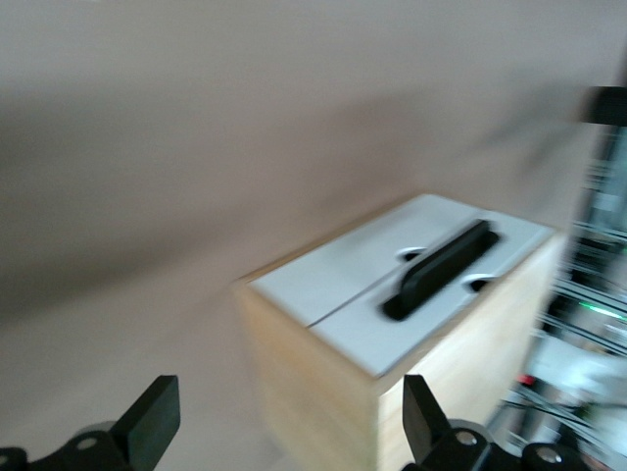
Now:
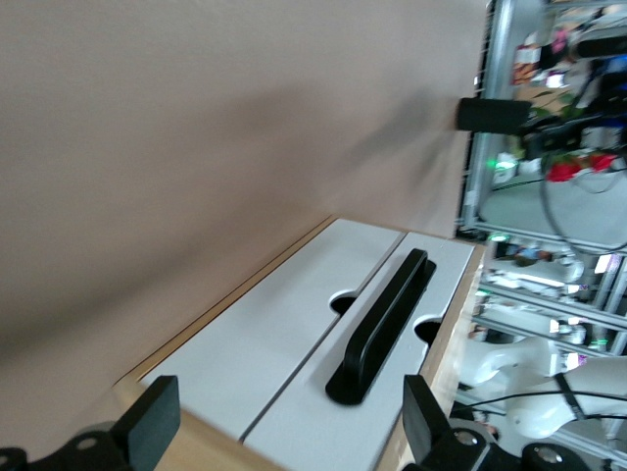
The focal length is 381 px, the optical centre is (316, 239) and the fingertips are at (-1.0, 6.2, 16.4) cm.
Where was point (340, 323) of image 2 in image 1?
[401, 268]
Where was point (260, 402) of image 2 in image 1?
[328, 308]
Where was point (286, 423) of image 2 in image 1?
[343, 323]
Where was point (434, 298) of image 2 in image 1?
[491, 263]
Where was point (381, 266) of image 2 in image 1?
[450, 232]
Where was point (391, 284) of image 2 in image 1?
[449, 241]
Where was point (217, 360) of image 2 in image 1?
[304, 279]
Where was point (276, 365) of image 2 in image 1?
[346, 288]
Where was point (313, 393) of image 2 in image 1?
[369, 309]
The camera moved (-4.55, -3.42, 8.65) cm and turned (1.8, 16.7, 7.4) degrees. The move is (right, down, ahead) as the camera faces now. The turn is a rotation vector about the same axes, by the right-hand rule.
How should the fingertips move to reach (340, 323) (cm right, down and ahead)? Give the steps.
Match in image 1: (401, 268)
Lens distortion: small
Corrected for the turn = (401, 268) rotated by (-1.8, -16.7, -7.4) degrees = (293, 275)
Shift in y = 275 - 323 = -48 px
Pixels from centre = 275 - 239 = 36 px
Depth = (focal length * move down - pixels from centre * move ahead) / shift = (381 * (-3.42) - 36 * 8.65) / (-48) = (-1303.02 - 311.4) / (-48) = -1614.42 / (-48) = 33.6 cm
Right of the camera = (x - centre x) * depth / focal length = (340 - 316) * 33.6 / 381 = 2.1 cm
Down from the camera = (y - centre y) * depth / focal length = (323 - 239) * 33.6 / 381 = 7.4 cm
From the fingertips = (right, down, depth) - fingertips = (2.1, 7.4, 33.6) - (-1.0, 6.2, 16.4) = (3.1, 1.2, 17.2) cm
Would closing now pinch that exact spot? no
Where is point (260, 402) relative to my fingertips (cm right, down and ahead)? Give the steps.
Match in image 1: (328, 308)
Lens distortion: small
Corrected for the turn = (328, 308) rotated by (-1.8, -16.7, -7.4) degrees = (225, 328)
Shift in y = 328 - 402 = -74 px
Pixels from centre = 328 - 239 = 89 px
Depth = (focal length * move down - pixels from centre * move ahead) / shift = (381 * (-3.42) - 89 * 8.65) / (-74) = (-1303.02 - 769.85) / (-74) = -2072.87 / (-74) = 28.0 cm
Right of the camera = (x - centre x) * depth / focal length = (260 - 316) * 28.0 / 381 = -4.1 cm
Down from the camera = (y - centre y) * depth / focal length = (402 - 239) * 28.0 / 381 = 12.0 cm
From the fingertips = (right, down, depth) - fingertips = (-4.1, 12.0, 28.0) - (-1.0, 6.2, 16.4) = (-3.1, 5.8, 11.6) cm
Would closing now pinch that exact spot? no
